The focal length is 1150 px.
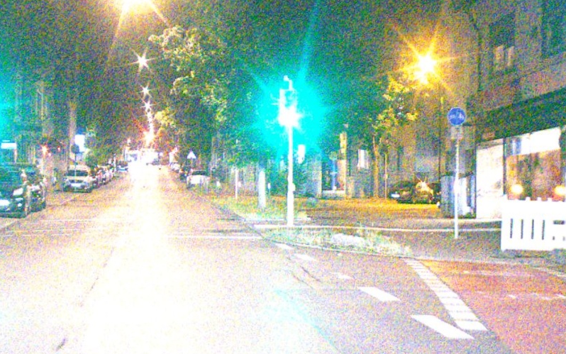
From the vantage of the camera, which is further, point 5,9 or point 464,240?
point 5,9

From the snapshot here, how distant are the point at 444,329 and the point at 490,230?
19388mm

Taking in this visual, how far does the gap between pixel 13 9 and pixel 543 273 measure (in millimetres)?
46902

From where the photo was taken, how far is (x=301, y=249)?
2321 centimetres

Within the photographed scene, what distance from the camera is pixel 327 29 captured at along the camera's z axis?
36.8m

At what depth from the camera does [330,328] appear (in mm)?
11289

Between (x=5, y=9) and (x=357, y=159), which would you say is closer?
(x=5, y=9)

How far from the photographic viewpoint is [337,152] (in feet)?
218

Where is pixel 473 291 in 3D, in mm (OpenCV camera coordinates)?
(2454, 1404, 14975)

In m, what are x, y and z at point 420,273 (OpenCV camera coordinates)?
(2.12, 1.42, 17.83)

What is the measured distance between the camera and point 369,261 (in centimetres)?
2027

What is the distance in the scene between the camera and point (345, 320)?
11.9m

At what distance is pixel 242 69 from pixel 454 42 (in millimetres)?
15296

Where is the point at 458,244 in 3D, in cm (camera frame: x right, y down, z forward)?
(384, 140, 2540)

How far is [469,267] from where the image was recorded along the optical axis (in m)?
19.8

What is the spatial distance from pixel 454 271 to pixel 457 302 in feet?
16.7

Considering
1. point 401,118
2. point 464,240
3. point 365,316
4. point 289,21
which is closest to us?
point 365,316

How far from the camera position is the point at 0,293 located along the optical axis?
14.4 metres

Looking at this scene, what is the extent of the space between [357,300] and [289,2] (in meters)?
23.8

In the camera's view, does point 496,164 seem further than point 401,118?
No

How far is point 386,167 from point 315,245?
56852 mm

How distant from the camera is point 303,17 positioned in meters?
36.5

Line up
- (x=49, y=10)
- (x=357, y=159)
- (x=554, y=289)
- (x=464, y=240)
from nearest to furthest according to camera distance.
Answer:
1. (x=554, y=289)
2. (x=464, y=240)
3. (x=49, y=10)
4. (x=357, y=159)
